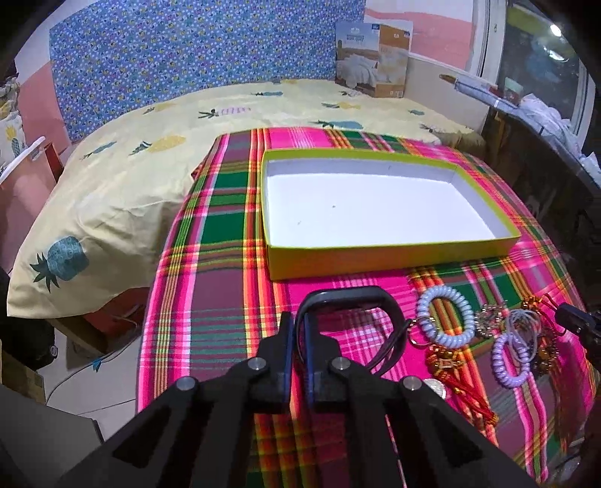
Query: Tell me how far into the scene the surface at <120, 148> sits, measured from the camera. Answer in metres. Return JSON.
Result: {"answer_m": 0.528}
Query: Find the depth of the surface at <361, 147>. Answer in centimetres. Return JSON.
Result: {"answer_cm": 32.9}
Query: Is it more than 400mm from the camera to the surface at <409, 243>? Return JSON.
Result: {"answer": false}
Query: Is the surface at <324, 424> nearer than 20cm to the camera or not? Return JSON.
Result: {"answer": true}
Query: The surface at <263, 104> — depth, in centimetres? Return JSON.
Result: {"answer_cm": 77.0}
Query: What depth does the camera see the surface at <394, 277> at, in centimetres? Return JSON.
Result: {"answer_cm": 17.0}
